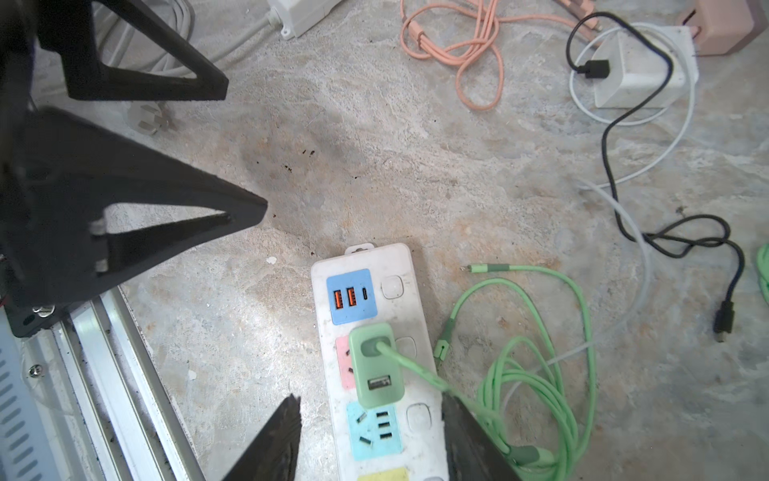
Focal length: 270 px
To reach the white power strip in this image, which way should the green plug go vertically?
Up
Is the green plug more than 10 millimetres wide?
Yes
